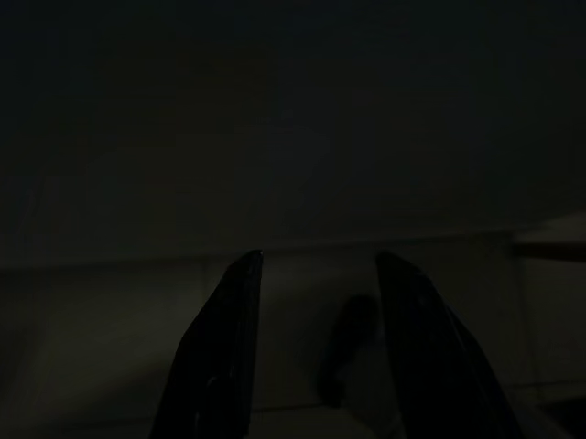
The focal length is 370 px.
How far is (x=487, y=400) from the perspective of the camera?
2.54 inches
